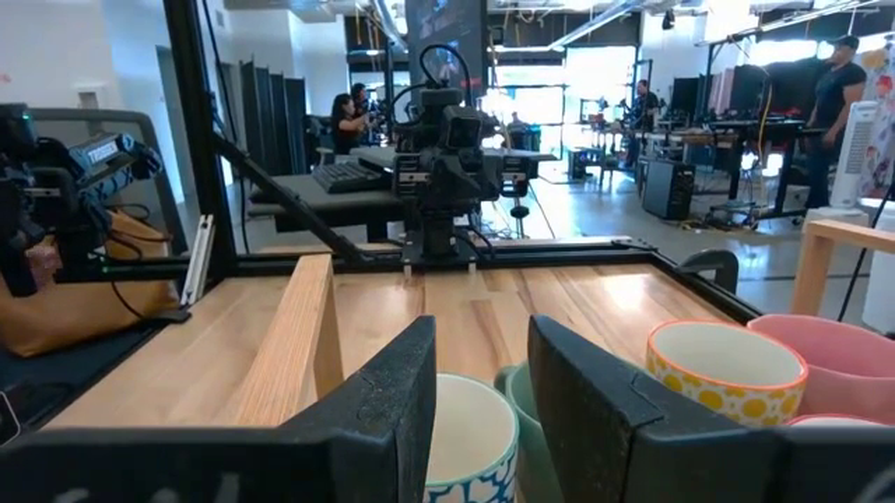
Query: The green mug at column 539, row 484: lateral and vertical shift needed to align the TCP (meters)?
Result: 0.047 right / 0.170 down
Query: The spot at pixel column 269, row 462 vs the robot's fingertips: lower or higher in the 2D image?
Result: lower
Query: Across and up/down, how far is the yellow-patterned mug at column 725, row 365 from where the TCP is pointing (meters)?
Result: 0.175 right / 0.116 down
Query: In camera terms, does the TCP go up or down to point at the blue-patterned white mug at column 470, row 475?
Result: down
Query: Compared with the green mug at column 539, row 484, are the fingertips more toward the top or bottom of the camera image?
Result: top
